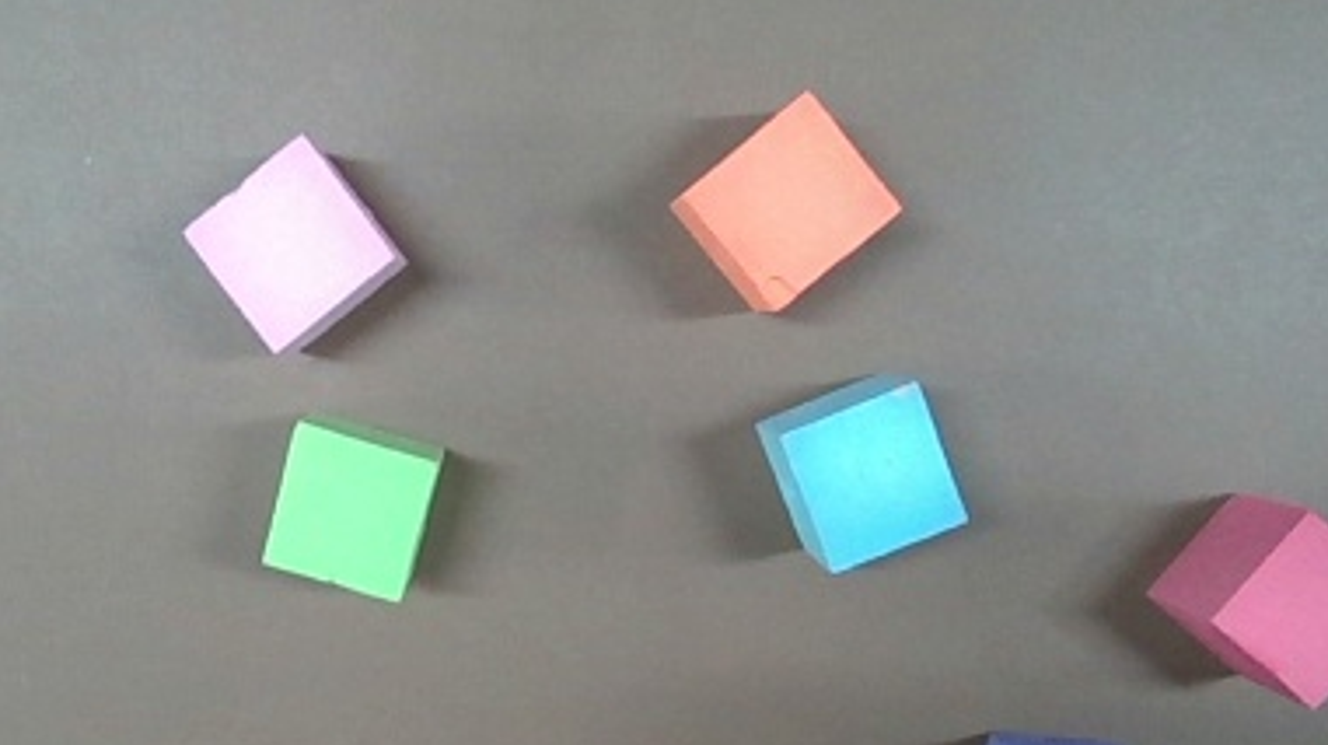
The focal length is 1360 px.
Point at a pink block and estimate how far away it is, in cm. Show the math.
Position in the image: (298, 253)
Edges: (243, 182), (344, 312)
Size in the image = √((344 - 243)² + (312 - 182)²) = 165 px
True size ≈ 6.5 cm
Distance = focal length × true size / size in the image = 1360 × 6.5 / 165 = 53.6 cm
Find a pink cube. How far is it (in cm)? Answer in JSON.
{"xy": [1270, 585], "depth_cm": 55.1}
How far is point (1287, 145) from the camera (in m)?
0.579
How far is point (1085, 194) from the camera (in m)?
0.584
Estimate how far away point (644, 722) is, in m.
0.624
